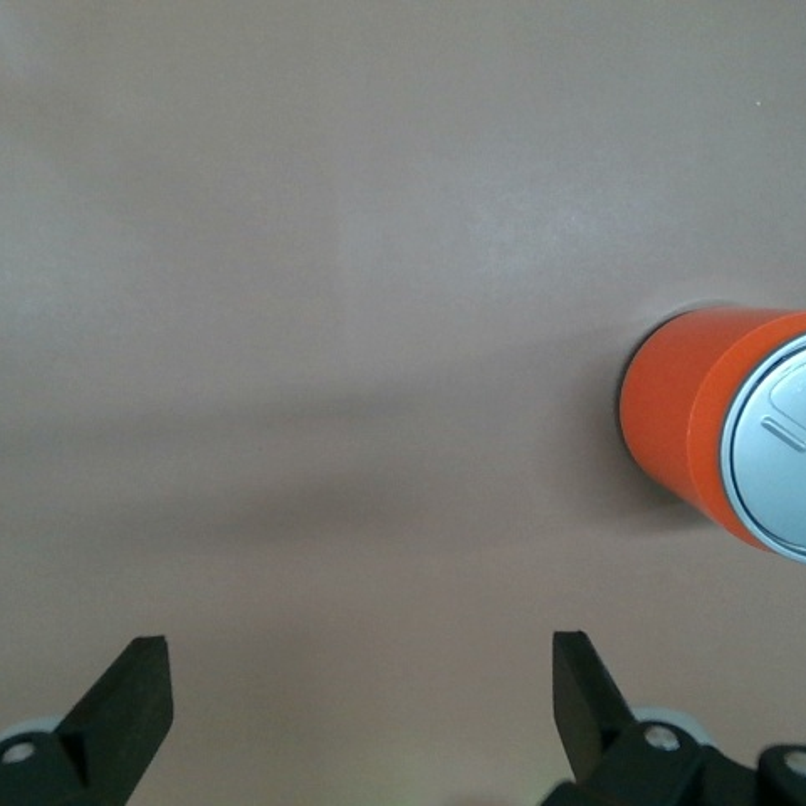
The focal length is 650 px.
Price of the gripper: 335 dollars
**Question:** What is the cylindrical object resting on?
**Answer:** It is resting on a plain greyish surface.

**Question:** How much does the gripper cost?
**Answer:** 335 dollars

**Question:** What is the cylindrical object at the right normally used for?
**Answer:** It looks like a can, which is normally used to hold a drink.

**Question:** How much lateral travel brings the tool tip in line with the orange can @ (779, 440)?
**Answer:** Right by 0.259 m.

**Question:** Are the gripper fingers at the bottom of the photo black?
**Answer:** Yes, the gripper fingers are black.

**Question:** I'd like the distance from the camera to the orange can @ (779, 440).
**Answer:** 0.423 m.

